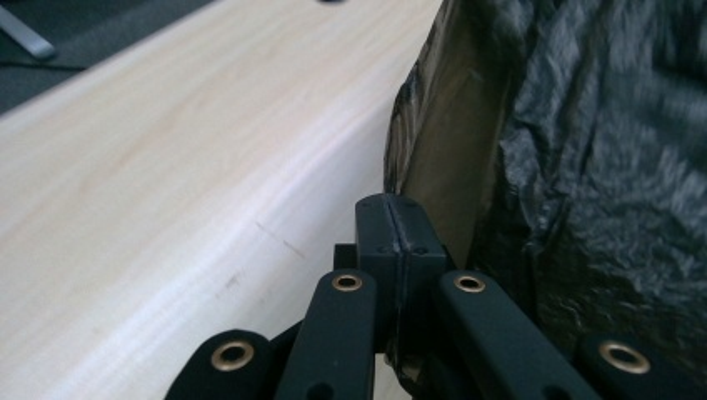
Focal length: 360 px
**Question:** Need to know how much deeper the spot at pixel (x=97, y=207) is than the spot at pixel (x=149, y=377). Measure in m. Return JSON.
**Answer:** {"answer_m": 0.056}

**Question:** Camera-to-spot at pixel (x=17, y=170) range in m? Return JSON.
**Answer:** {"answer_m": 0.284}

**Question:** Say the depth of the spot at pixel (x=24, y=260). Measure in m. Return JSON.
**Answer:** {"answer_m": 0.247}

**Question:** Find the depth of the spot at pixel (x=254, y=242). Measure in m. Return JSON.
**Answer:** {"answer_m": 0.264}

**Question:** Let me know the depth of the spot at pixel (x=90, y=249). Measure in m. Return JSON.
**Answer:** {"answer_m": 0.254}

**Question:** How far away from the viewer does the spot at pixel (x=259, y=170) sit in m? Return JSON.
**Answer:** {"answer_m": 0.298}

